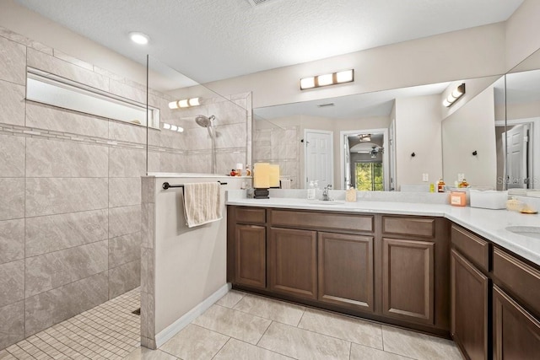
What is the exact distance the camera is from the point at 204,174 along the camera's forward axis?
7.27 ft

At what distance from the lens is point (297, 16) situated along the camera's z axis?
1924 millimetres

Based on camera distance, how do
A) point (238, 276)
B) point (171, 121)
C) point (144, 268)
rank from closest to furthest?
point (144, 268)
point (171, 121)
point (238, 276)

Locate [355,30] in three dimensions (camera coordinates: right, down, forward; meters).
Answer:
(0.77, -1.34, 2.09)

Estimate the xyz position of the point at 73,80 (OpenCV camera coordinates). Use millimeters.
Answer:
(-1781, -904, 2109)

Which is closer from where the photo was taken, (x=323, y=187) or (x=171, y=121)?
(x=171, y=121)

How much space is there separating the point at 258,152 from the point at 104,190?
1.66m

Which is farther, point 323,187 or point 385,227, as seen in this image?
point 323,187

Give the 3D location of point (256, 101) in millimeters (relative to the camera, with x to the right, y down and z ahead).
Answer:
(-162, -973, 2881)

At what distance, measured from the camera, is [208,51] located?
2475 mm

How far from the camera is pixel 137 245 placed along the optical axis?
261 centimetres

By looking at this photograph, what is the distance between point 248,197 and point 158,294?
135 cm

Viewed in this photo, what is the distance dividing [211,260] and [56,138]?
1670 mm

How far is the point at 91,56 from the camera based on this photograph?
2264 millimetres

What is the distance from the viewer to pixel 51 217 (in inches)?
75.1

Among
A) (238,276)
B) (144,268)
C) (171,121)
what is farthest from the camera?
(238,276)

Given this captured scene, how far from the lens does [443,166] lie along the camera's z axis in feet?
6.95

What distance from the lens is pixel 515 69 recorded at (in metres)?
1.78

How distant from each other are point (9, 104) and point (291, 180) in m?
2.44

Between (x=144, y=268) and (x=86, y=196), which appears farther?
(x=86, y=196)

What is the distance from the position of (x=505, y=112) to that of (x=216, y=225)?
2555 mm

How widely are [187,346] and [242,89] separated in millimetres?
2693

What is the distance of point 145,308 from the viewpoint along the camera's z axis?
5.23 ft
